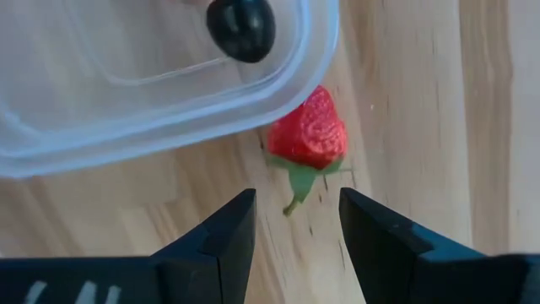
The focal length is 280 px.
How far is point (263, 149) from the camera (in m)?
0.132
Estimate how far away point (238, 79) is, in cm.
12.1
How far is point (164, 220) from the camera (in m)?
0.150
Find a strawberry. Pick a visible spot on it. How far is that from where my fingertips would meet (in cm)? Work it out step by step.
Where the fingertips would meet: pixel (302, 200), depth ≈ 10.9 cm
Strawberry: pixel (310, 134), depth ≈ 9.6 cm
Ahead = object depth − fingertip depth = 9.6 − 10.9 = -1.3 cm
Right of the fingertips ≈ 0.2 cm
Down from the fingertips ≈ -2.5 cm
Straight-line distance = √(ahead² + right² + down²) = √((-1.3)² + 0.2² + (-2.5)²) = 2.8 cm
